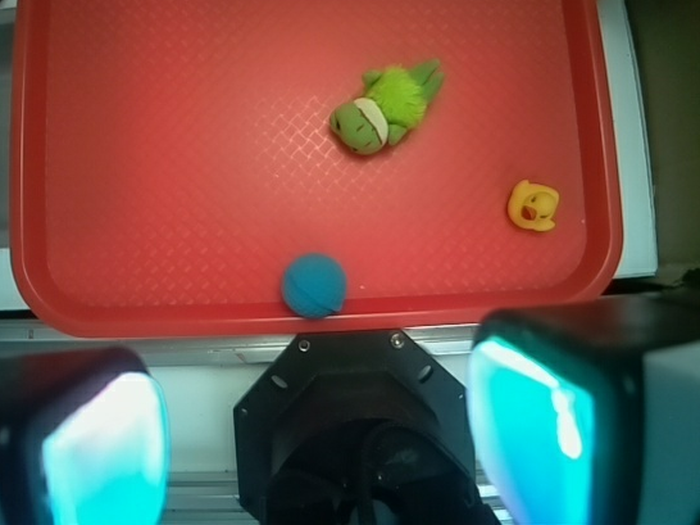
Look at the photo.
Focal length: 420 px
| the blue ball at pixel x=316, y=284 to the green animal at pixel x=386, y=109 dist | 11.8 cm |
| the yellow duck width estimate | 3.0 cm |
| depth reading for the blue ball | 25.5 cm |
